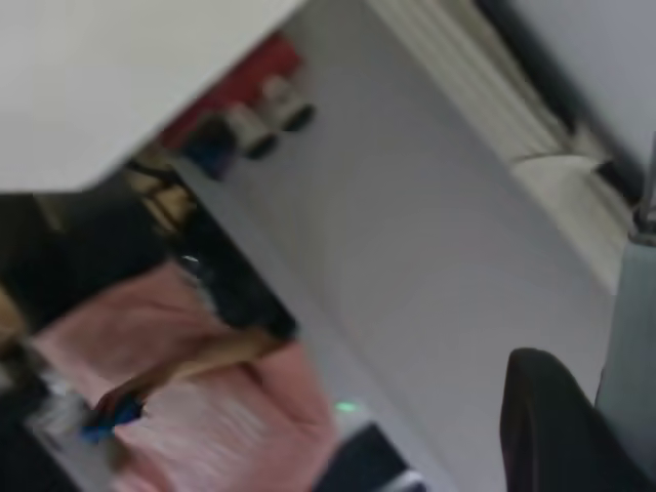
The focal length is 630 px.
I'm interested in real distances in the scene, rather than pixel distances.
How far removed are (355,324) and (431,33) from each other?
631mm

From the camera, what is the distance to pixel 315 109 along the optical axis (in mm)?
1363

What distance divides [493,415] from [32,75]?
1.206 m

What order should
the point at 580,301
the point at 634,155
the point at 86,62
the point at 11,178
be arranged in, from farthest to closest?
the point at 580,301 > the point at 634,155 > the point at 11,178 > the point at 86,62

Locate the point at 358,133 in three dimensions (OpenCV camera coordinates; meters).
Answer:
(0.050, -0.262, 1.371)

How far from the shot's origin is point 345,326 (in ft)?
4.626

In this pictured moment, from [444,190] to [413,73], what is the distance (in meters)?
0.258

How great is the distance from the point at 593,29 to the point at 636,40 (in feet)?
0.304

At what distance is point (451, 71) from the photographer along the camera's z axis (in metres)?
1.170

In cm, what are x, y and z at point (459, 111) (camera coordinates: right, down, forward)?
(26.4, -30.2, 133.4)

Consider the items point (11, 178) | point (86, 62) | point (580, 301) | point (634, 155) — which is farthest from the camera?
point (580, 301)

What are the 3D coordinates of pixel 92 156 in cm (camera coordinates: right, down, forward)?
(-21.5, -8.6, 56.0)

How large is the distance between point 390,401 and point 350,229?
1.303ft

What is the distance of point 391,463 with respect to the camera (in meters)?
3.355

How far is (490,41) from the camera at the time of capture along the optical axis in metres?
1.079

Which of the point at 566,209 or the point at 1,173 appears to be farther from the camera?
the point at 566,209

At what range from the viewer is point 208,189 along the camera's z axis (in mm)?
1420

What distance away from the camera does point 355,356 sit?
1.413 meters

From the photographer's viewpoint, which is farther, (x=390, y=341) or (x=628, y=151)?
(x=390, y=341)

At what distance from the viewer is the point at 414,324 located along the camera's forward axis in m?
1.387

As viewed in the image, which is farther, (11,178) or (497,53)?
(497,53)

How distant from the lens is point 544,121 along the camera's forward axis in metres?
1.088

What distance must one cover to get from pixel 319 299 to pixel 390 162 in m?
0.344
